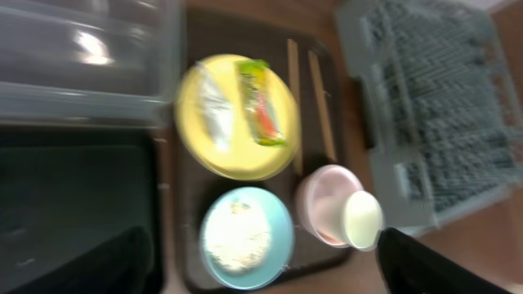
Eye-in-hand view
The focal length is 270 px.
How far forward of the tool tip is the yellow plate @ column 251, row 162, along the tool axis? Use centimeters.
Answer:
27.3 centimeters or so.
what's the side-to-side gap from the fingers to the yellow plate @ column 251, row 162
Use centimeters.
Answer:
Best guess: 1.9 centimeters left.
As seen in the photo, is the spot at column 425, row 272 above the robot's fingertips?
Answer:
No.
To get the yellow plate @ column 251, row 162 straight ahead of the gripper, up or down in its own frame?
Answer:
It's down in the gripper's frame.
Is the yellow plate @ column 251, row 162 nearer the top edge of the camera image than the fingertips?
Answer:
Yes.
